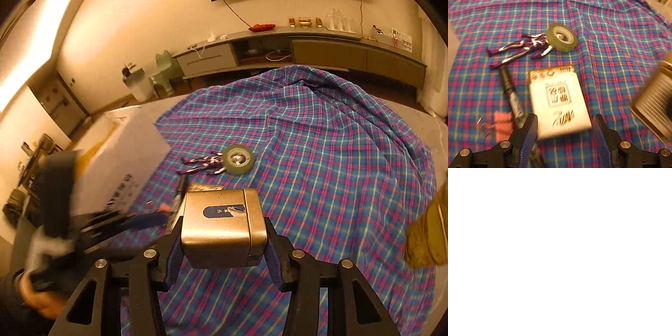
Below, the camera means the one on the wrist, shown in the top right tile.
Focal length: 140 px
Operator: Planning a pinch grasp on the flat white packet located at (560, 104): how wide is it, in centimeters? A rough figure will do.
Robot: Somewhere near 5 cm.
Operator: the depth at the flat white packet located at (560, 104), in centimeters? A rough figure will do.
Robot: It's about 13 cm away.
